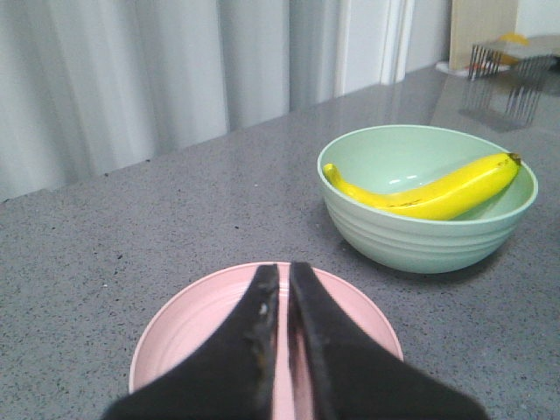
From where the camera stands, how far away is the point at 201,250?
18.08 inches

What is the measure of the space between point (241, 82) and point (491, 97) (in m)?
0.487

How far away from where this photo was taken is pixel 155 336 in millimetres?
341

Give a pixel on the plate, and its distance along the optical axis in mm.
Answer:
[185, 325], 359 mm

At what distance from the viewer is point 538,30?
1.050 m

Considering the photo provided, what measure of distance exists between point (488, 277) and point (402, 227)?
0.462 ft

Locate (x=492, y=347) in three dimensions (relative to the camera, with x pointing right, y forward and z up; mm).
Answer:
(171, 352, -126)

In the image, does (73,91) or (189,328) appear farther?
(73,91)

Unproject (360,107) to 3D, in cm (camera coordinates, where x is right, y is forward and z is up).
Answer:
(15.0, 80.7, 15.9)

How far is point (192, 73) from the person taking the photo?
2.091 feet

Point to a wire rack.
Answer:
[503,83]

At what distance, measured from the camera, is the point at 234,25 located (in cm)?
66.8

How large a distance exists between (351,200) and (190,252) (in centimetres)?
19.0

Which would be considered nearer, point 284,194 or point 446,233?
point 446,233

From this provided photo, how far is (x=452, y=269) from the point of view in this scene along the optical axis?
1.259ft

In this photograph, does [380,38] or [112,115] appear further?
[380,38]

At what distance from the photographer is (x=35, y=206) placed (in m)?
0.530

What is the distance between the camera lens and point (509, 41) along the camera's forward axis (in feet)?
3.264

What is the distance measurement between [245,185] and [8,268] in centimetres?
27.8
